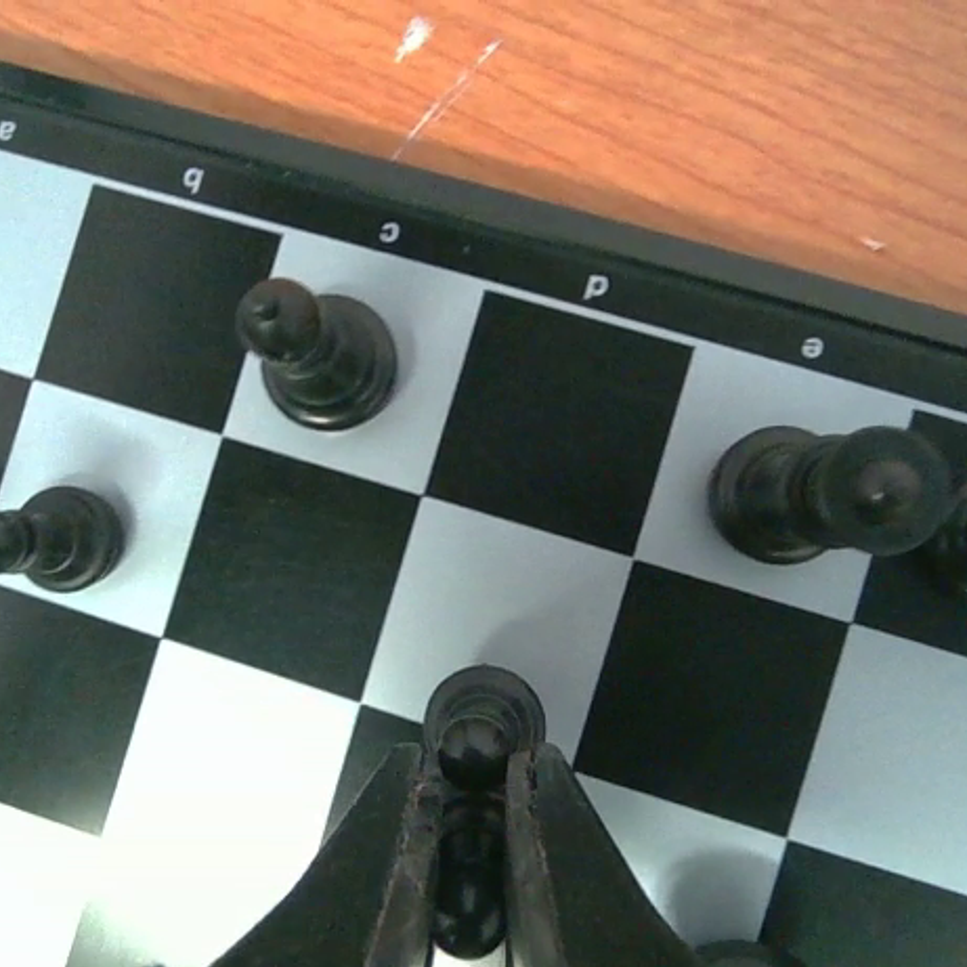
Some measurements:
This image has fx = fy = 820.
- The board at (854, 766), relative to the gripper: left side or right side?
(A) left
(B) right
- B
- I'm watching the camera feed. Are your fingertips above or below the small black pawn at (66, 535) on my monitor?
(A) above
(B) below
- B
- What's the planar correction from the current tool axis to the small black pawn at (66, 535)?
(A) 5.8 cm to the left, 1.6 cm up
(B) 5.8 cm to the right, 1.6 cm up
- A
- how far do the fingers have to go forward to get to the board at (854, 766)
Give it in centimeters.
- 1.5 cm
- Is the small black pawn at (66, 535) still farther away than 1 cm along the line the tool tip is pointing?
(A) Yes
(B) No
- A
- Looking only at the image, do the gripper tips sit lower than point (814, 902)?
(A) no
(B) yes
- A
